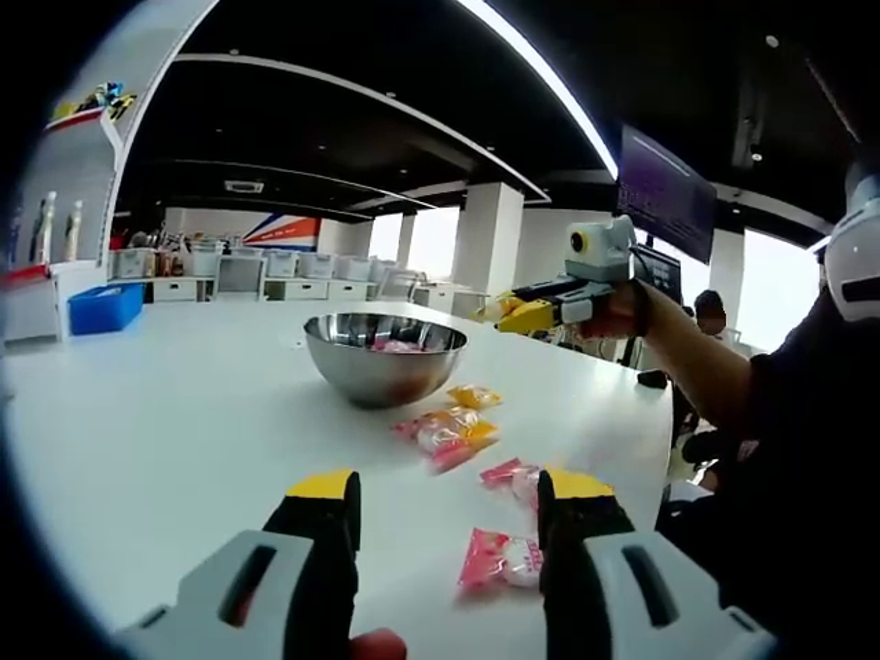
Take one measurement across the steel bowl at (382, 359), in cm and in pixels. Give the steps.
True size ≈ 15.3 cm
Edges: (314, 360), (458, 360)
Apparent size = 458 − 314 = 144 px
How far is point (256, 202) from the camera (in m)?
5.351
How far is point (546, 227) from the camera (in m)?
4.818
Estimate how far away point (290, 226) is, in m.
6.156
